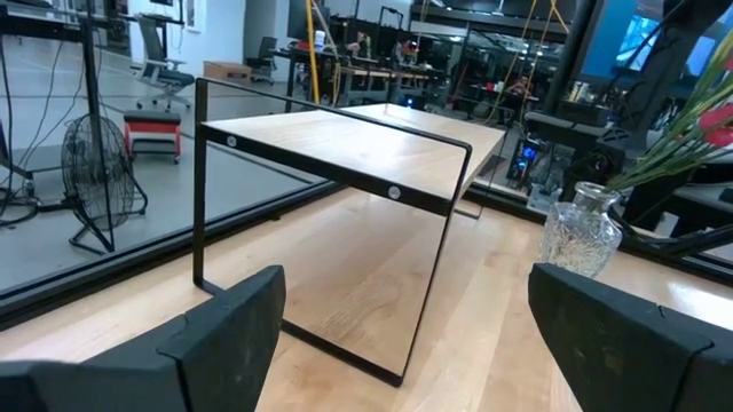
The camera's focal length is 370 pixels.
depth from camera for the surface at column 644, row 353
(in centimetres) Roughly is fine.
Approx. 7 cm.
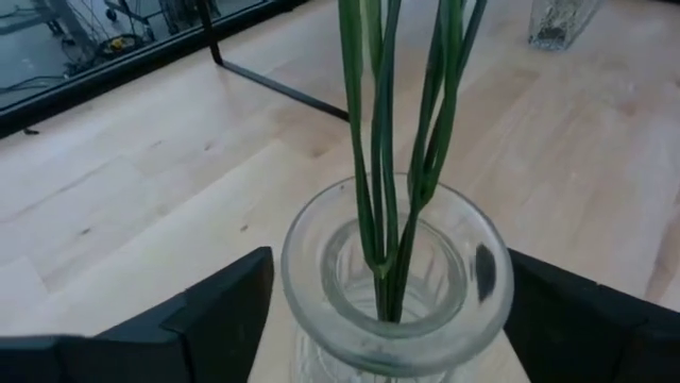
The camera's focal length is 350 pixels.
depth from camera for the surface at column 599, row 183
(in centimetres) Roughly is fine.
Approx. 26 cm.
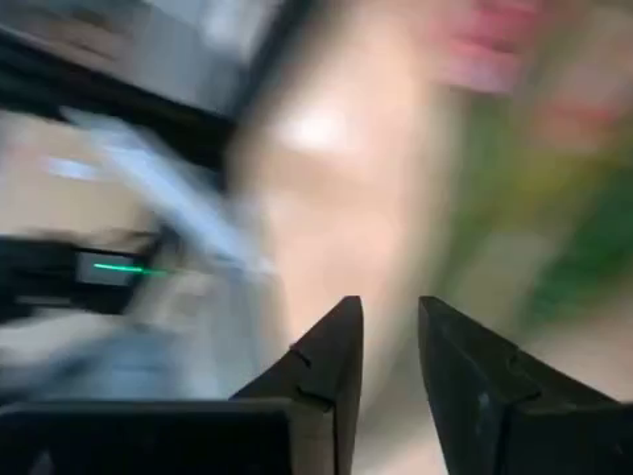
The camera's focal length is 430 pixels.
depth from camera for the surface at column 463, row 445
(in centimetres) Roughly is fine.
Approx. 7 cm.
